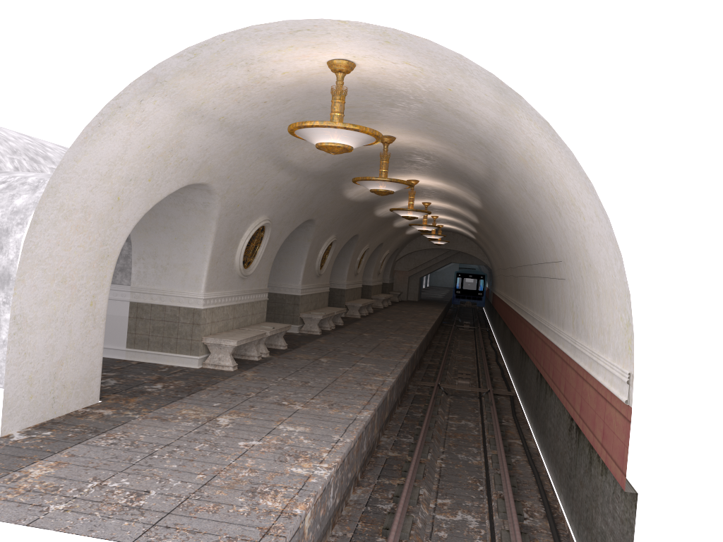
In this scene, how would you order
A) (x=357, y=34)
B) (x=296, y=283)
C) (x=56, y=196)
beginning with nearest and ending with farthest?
(x=357, y=34)
(x=56, y=196)
(x=296, y=283)

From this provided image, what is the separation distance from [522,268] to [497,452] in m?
5.45

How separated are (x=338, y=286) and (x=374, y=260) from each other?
5.95 m

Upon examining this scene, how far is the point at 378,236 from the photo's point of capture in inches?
947

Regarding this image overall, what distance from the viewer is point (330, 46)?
610cm

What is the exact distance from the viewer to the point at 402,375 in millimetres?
12034

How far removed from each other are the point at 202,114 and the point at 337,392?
14.5 ft

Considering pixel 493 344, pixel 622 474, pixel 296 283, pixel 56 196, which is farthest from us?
pixel 493 344

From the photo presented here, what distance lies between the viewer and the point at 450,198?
17.2 m

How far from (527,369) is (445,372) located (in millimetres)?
3880

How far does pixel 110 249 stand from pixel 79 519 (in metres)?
3.73

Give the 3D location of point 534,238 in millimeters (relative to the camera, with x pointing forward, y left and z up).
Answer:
(10260, -2829, 538)

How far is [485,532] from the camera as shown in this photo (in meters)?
7.46

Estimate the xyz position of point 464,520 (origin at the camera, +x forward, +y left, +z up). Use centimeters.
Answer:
(777, -128, -310)

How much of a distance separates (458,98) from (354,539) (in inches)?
190

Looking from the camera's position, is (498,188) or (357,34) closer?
(357,34)

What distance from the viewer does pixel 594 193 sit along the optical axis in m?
5.12

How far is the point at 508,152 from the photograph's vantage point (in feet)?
24.3

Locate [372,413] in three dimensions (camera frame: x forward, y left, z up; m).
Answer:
(8.19, -0.14, -1.87)

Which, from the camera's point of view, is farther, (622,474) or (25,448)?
(25,448)

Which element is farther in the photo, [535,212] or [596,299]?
[535,212]

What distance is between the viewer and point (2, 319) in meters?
7.80

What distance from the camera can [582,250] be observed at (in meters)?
6.54
